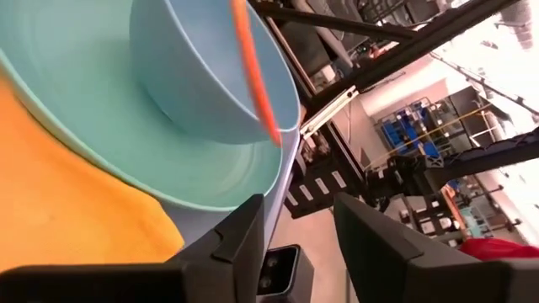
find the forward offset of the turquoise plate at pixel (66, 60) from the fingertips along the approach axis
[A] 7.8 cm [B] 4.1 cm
[A] 7.8 cm
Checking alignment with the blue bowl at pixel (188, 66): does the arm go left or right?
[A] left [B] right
[A] left
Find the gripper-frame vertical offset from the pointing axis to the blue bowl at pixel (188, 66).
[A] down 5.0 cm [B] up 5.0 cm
[B] up 5.0 cm
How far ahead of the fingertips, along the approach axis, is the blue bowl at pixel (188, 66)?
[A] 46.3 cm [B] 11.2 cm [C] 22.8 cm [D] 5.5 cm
[D] 5.5 cm
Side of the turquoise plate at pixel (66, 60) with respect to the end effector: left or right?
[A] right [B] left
[B] left
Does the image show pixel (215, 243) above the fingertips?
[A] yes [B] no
[B] no
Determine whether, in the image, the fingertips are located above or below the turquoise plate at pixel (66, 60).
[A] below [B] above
[A] below
